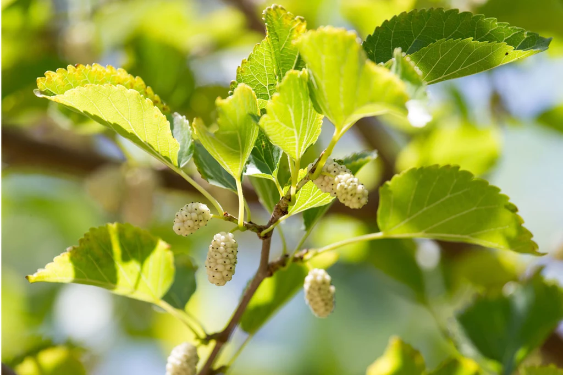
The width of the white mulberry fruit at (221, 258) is 0.011 m.
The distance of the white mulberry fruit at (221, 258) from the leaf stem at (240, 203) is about 0.027 m.
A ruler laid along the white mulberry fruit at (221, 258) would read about 0.019 m.
